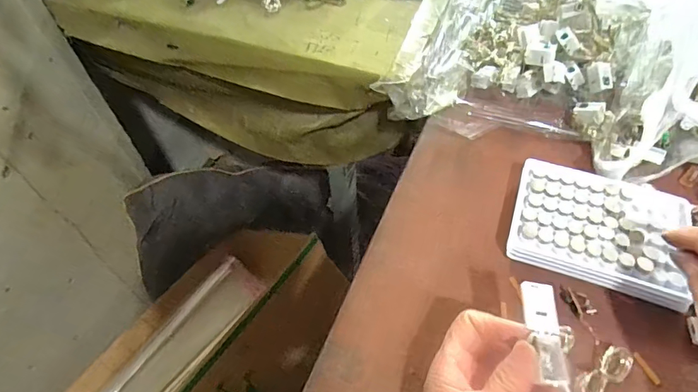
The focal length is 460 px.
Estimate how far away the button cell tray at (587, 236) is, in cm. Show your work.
Opposite edges: (506, 241), (692, 299)
Real span ≈ 15.4 cm
Span in pixels = √((692 - 506)² + (299 - 241)²) = 195 px
Depth = focal length · real span / span in pixels = 460 · 15.4 / 195 = 36.3 cm
